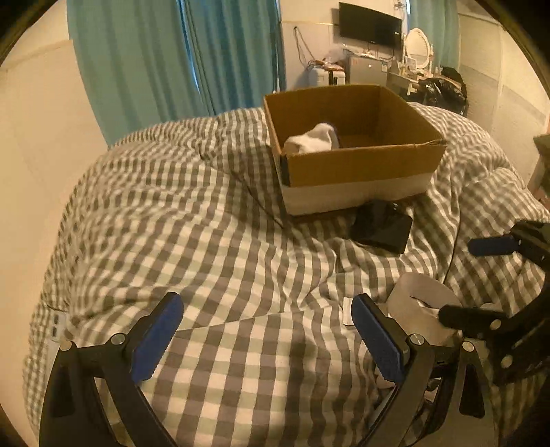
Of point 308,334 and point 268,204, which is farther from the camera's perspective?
point 268,204

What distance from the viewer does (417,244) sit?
21.8 cm

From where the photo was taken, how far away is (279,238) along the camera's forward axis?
0.800 ft

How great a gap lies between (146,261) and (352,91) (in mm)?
381

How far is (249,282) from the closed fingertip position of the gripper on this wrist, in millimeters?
39

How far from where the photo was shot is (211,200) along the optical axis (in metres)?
0.25

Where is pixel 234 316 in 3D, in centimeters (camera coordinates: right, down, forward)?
(-2.4, 5.7, 13.6)

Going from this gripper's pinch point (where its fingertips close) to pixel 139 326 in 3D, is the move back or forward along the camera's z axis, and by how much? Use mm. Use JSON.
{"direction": "back", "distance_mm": 61}

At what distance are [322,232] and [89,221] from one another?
30.1cm

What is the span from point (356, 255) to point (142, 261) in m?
0.21

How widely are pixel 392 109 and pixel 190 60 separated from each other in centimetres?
185.4

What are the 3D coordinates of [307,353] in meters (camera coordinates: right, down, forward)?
(0.026, 0.081, 0.125)

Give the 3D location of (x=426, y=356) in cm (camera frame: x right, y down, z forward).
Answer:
(5.8, 4.5, 5.2)

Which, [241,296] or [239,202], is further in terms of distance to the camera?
[239,202]

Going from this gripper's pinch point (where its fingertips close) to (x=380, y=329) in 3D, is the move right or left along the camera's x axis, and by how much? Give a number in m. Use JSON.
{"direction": "right", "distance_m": 0.047}

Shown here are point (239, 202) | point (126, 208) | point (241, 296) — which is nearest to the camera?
point (241, 296)

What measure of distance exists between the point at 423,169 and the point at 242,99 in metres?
1.93

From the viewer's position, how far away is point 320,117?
12.49 inches

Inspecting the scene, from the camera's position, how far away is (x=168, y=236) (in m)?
0.17

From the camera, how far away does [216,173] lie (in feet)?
0.96

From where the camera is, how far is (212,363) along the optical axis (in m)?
0.10

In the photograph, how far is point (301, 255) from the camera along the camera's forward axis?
22.8 centimetres

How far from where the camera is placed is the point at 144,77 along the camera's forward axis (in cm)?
82.4

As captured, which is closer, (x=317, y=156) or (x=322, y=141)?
(x=317, y=156)

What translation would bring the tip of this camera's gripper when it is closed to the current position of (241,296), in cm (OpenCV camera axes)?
(-2.0, 1.2, 2.2)

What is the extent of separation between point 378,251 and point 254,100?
77.25 inches

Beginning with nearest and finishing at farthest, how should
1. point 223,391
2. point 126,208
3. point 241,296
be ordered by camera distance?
point 223,391 < point 241,296 < point 126,208
